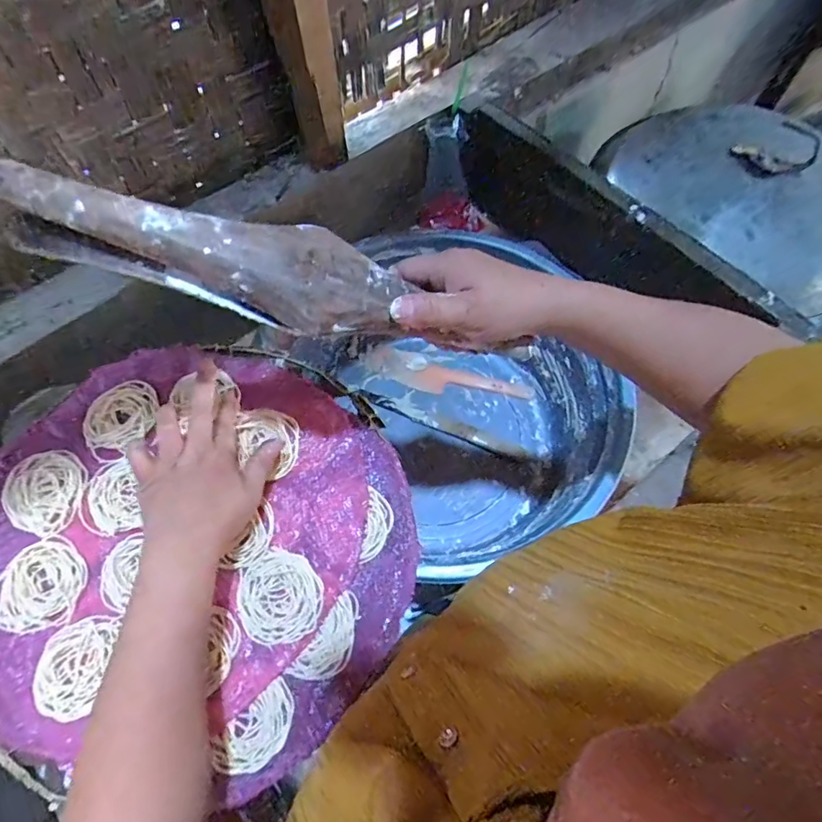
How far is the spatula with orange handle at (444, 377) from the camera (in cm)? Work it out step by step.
Opposite edges: (369, 351), (528, 398)
Actual size ≈ 24.3 cm
Size in the image = √((528 - 369)² + (398 - 351)²) = 166 px
Focal length ≈ 500 px
Distance from the camera = focal length × actual size / size in the image = 500 × 24.3 / 166 = 73.2 cm
